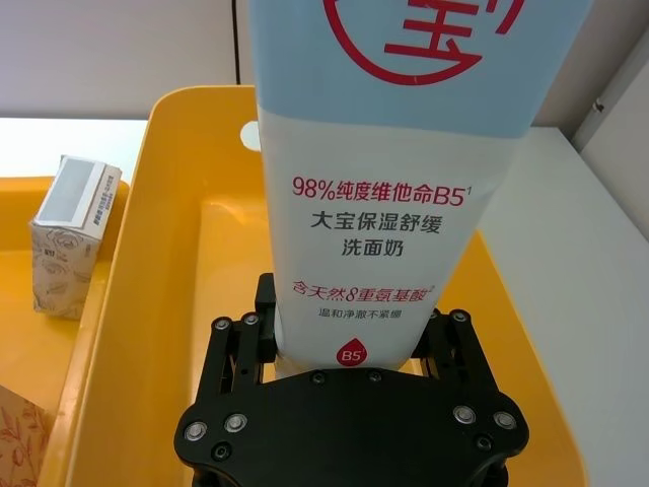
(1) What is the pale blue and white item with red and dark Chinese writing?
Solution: A tube of face wash
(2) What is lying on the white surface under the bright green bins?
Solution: The bins on the white surface are not green; they are yellow-orange.
(3) Tell me the distance between the point at (549, 246) and the tube at (381, 182). Answer in millimeters. Leave out the unit.
Solution: 359
(4) Is the separation between the point at (329, 229) and the camera under 200 mm?
Solution: yes
(5) Verify: the point at (249, 331) has smaller depth from the camera than the tube at (381, 182).
Solution: no
(6) Work out how far the point at (334, 197) is from the point at (283, 415). Answer in millimeters. Leave out the unit.
Solution: 64
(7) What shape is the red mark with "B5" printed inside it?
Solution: The red mark is shaped like a teardrop.
